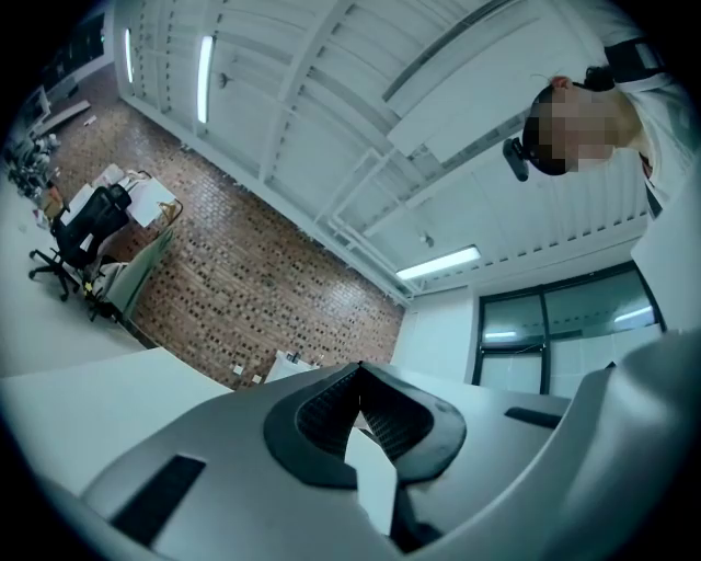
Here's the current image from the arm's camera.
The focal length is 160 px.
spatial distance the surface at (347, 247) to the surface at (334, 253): 0.27 m
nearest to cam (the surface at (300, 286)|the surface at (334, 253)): the surface at (300, 286)
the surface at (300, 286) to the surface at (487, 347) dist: 2.68 m
